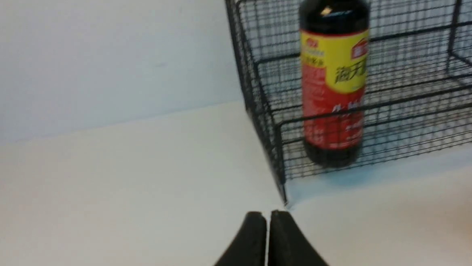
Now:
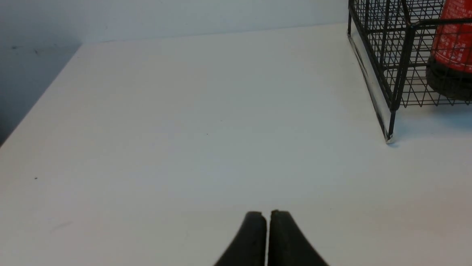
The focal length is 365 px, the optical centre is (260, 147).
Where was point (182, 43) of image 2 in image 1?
[96, 136]
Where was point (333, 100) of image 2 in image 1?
[238, 176]
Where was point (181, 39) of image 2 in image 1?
[94, 131]
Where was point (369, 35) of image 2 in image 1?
[259, 117]
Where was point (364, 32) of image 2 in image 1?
[254, 113]
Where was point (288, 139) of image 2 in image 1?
[201, 221]
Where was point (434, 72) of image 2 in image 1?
[308, 150]
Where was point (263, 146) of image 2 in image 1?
[179, 232]
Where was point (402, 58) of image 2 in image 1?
[276, 147]
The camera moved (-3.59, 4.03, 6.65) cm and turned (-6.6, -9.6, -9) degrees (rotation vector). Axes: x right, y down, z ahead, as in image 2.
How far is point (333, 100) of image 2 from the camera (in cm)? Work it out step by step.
Same point in image 1: (238, 176)
Lens distortion: small
Corrected for the turn = (238, 176) rotated by (6.6, 9.6, 9) degrees = (298, 135)
Disparity in x = 298 - 333 = -35 px
Pixels from centre = 298 - 260 = 38 px
Depth = (focal length * move right - pixels from centre * move ahead) / disparity = (365 * (-3.59) - 38 * 6.65) / (-35) = (-1310.35 - 252.7) / (-35) = -1563.05 / (-35) = 44.7 cm
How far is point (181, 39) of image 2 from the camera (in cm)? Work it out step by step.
Same point in image 1: (94, 131)
Lens distortion: small
Corrected for the turn = (94, 131) rotated by (6.6, 9.6, 9) degrees = (169, 71)
Disparity in y = 71 - 39 = 32 px
Pixels from centre = 71 - 147 = -76 px
Depth = (focal length * move down - pixels from centre * move ahead) / disparity = (365 * 4.03 - (-76) * 6.65) / 32 = (1470.95 - (-505.4)) / 32 = 1976.35 / 32 = 61.8 cm
